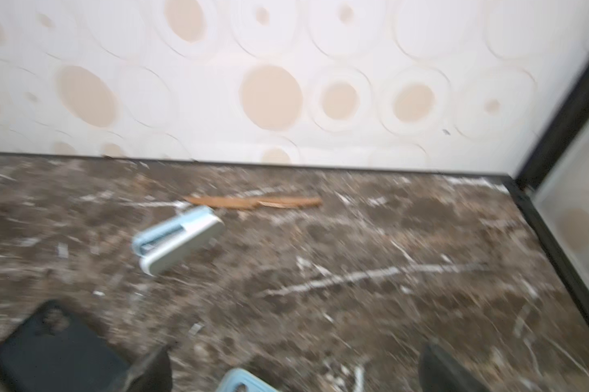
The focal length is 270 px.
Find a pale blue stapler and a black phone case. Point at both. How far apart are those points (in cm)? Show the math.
Pale blue stapler: at (163, 244), depth ≈ 34.0 cm
Black phone case: at (55, 364), depth ≈ 27.1 cm
Offset in the image plane ≈ 12.7 cm
Depth offset = 34.0 - 27.1 = 6.9 cm
Total distance = sqrt(offset in the image plane^2 + depth offset^2) = sqrt(12.7^2 + 6.9^2) = 14.5 cm
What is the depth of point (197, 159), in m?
0.537
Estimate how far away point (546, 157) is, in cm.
40.8
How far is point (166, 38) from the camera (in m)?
0.404
